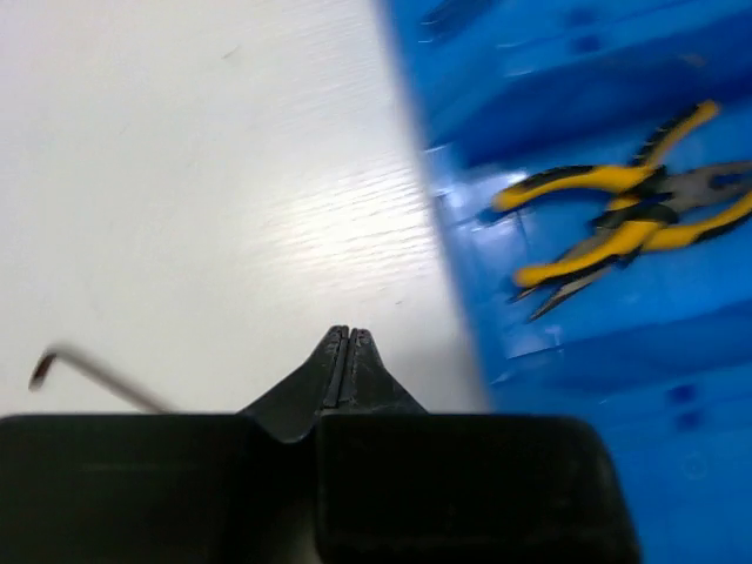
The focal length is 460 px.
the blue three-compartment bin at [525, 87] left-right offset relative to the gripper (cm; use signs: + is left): -7.4
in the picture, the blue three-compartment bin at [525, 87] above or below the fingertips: above
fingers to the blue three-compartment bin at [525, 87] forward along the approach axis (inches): 4.5
